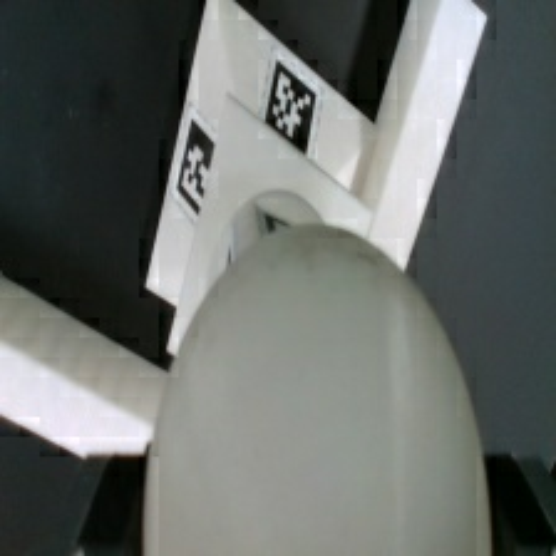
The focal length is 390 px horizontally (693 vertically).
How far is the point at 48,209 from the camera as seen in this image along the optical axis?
7.38 inches

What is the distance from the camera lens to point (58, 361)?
0.574ft

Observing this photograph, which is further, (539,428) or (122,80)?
(539,428)

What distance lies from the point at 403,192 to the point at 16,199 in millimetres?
178

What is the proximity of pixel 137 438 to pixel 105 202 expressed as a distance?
0.214 ft

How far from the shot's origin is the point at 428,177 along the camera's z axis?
17.0 cm

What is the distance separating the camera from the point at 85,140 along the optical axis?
0.183 m

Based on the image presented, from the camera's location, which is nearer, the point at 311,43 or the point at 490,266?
the point at 311,43

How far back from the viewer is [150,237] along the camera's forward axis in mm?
194

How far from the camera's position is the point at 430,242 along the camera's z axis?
21.0 cm

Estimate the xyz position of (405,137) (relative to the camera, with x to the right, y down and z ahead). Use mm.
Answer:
(52, -32, 166)

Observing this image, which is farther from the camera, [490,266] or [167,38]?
[490,266]

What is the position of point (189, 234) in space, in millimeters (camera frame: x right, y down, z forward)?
(-43, -10, 183)

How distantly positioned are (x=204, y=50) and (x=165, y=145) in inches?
1.33

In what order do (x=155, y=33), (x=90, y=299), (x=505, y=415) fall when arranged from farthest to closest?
1. (x=505, y=415)
2. (x=90, y=299)
3. (x=155, y=33)

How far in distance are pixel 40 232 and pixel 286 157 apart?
5.17 inches

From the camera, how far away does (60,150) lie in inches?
7.20

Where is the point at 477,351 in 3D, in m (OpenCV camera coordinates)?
(0.113, 0.025, 0.227)

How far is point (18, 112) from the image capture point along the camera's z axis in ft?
0.584

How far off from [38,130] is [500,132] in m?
0.225

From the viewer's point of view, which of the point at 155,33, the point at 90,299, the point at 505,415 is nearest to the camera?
the point at 155,33

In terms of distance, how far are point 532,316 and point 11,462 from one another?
0.962ft

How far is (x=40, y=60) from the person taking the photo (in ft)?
0.573
